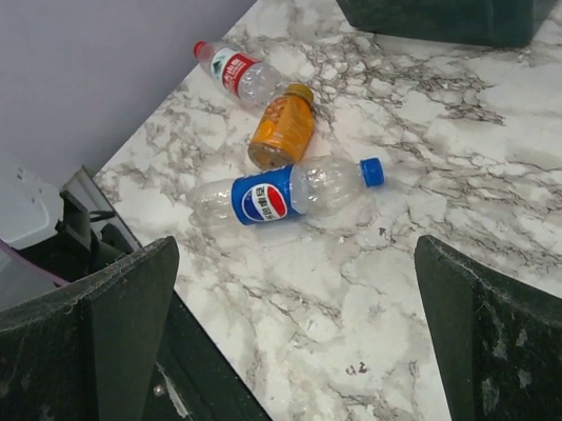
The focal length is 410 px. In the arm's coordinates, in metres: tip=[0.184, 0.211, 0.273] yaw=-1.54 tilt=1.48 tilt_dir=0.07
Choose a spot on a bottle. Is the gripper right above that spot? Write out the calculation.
Bottle: at (315, 186)
Where the gripper would land: (434, 373)
Offset right in the picture ≈ -0.100 m
Offset up in the picture ≈ 0.210 m
Picture right, in the arm's axes = (cos(yaw), sin(yaw)) = (cos(-1.54), sin(-1.54)) = (0.031, -1.000)
Picture up, in the arm's axes = (-sin(yaw), cos(yaw)) = (1.000, 0.031)
Move = offset right × picture right + offset up × picture up = -0.100 × (0.031, -1.000) + 0.210 × (1.000, 0.031) = (0.207, 0.107) m
Target = tip + move = (0.184, 0.211) + (0.207, 0.107) = (0.391, 0.318) m
Length of the move = √(0.207² + 0.107²) = 0.233 m
Lined up (within 0.02 m)? 0.233 ≥ 0.02, so no
